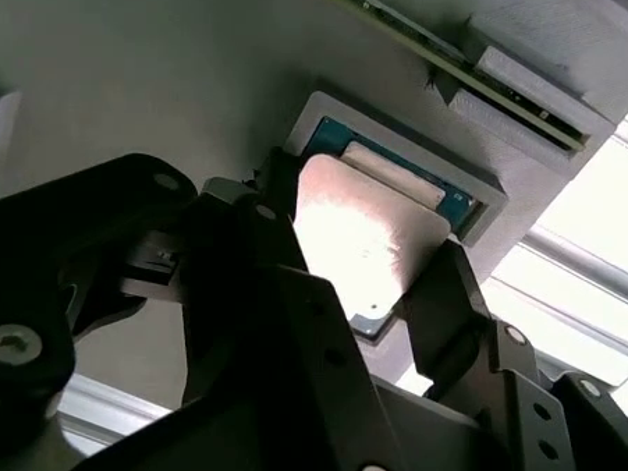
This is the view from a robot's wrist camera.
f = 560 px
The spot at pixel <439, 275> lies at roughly 14.4 centimeters from the camera.
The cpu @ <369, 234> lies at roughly 14.4 centimeters from the camera.
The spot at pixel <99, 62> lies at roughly 14.2 centimeters from the camera.
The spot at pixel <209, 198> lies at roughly 11.5 centimeters from the camera.
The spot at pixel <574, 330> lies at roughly 18.6 centimeters from the camera.
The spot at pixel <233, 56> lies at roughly 13.9 centimeters from the camera.
